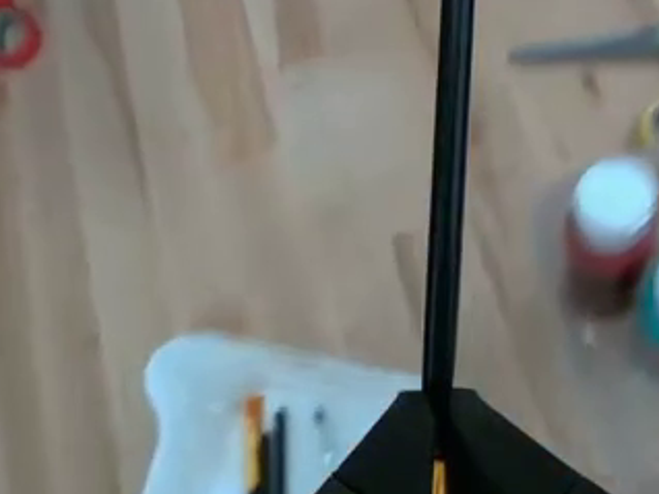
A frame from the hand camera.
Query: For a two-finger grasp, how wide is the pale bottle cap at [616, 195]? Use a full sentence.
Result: The physical width of the pale bottle cap at [616, 195] comes out to 0.028 m.
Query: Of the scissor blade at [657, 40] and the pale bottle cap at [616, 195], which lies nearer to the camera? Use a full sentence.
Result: Of the scissor blade at [657, 40] and the pale bottle cap at [616, 195], the lower depth value goes to the pale bottle cap.
